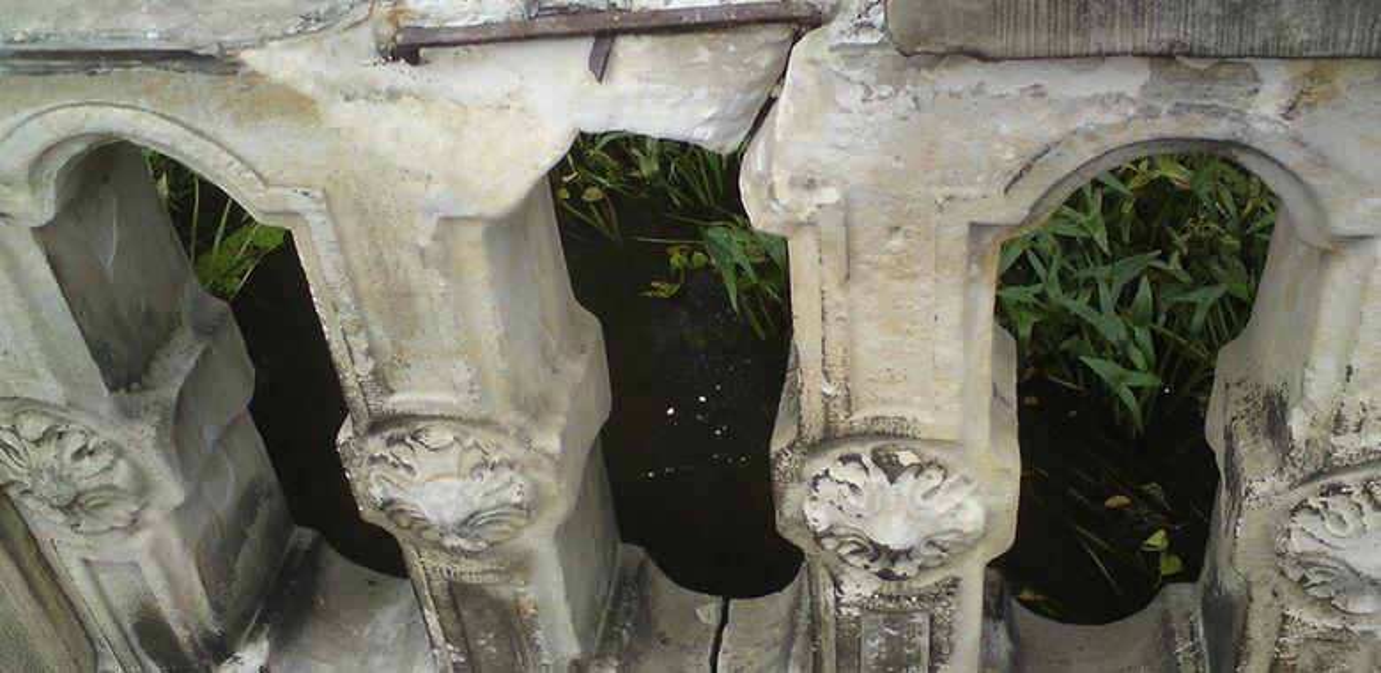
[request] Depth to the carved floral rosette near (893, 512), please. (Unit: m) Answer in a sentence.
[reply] Looking through the camera, the carved floral rosette near (893, 512) is about 2.08 metres away.
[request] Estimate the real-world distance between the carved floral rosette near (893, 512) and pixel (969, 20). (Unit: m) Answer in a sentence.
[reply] Taking depth into account, the carved floral rosette near (893, 512) and pixel (969, 20) are 0.52 metres apart.
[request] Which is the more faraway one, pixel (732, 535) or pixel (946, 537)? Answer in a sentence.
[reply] Of pixel (732, 535) and pixel (946, 537), the one sitting further away is pixel (732, 535).
